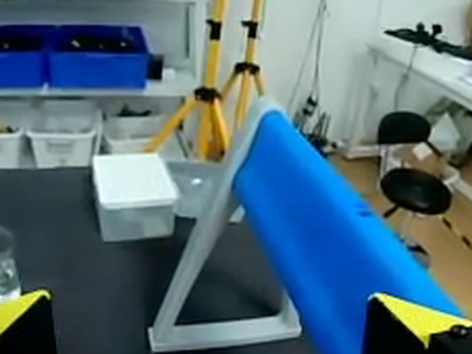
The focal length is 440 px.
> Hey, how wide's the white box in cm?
About 10.8 centimeters.
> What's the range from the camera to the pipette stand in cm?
About 22.0 centimeters.
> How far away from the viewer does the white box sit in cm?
About 56.8 centimeters.
